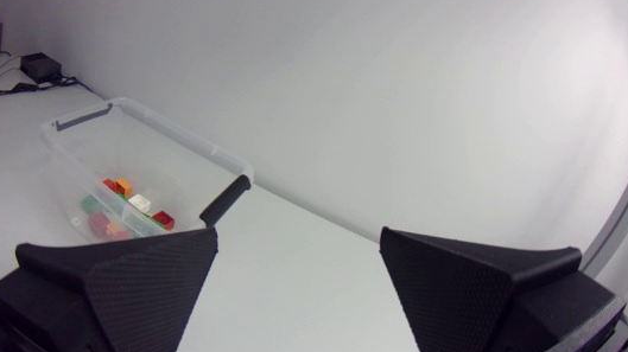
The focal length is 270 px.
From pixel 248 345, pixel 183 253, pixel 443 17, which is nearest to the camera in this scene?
pixel 183 253

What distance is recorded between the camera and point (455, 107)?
50.7cm

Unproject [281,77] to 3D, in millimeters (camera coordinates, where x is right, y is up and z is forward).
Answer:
(-68, 213, 554)

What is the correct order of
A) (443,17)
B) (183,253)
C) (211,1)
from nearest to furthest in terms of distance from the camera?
(183,253) < (443,17) < (211,1)

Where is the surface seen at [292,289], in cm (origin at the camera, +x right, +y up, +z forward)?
(-3.5, -19.7, 43.6)

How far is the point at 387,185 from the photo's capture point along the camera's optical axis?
0.61m

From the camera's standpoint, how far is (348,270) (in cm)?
53.4

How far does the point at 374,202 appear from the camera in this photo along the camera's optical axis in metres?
0.63

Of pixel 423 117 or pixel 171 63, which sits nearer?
pixel 423 117

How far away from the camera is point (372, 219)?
0.66 m

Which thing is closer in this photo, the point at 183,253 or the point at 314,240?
the point at 183,253

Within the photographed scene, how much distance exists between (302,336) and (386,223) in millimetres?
373

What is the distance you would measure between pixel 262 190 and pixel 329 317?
0.35 meters

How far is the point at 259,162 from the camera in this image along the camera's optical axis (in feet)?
2.13

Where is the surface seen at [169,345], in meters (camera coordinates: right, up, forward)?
(-0.043, -0.052, 0.061)

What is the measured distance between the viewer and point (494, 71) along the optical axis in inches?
17.89

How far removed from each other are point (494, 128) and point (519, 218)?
279 mm

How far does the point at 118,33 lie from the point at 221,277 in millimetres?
752

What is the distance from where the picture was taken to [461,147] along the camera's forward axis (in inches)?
21.25

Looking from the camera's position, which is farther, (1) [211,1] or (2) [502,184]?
(2) [502,184]

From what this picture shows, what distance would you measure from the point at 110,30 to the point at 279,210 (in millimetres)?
757

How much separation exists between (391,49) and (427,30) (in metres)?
0.09

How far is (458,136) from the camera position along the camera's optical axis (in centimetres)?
53.1
